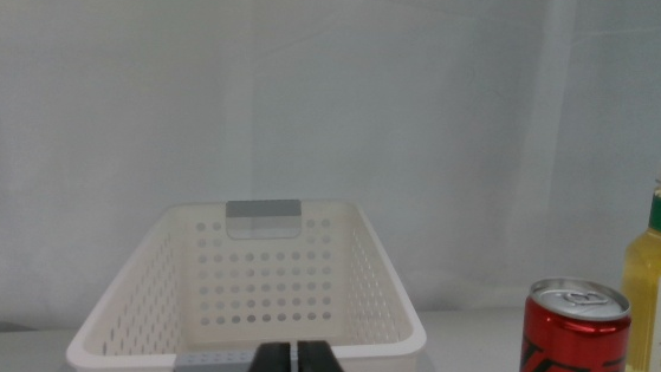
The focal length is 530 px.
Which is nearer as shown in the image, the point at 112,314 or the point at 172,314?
the point at 112,314

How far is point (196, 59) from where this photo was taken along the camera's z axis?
504 mm

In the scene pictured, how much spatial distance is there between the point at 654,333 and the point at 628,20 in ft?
1.04

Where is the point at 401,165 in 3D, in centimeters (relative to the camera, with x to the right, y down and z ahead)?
(7.4, -2.1, 55.7)

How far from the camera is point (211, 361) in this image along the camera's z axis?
272 millimetres

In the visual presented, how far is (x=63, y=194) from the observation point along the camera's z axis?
21.09 inches

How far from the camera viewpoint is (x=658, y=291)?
0.37 m

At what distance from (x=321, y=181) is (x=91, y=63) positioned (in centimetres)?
24.7

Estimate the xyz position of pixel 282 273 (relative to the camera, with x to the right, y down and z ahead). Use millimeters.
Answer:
(-48, 86, 526)

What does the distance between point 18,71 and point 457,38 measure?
419 mm

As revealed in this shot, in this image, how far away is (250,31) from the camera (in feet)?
1.64

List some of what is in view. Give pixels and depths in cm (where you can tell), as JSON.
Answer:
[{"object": "can", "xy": [575, 335]}, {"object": "dustbin", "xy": [250, 288], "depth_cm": 52.6}]

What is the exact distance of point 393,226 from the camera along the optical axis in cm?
57.5

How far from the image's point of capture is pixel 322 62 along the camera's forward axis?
0.52 metres

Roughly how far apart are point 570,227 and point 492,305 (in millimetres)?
123

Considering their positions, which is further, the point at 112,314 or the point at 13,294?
the point at 13,294

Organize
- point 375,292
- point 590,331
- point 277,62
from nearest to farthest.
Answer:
point 590,331
point 375,292
point 277,62

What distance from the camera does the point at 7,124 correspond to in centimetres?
51.1
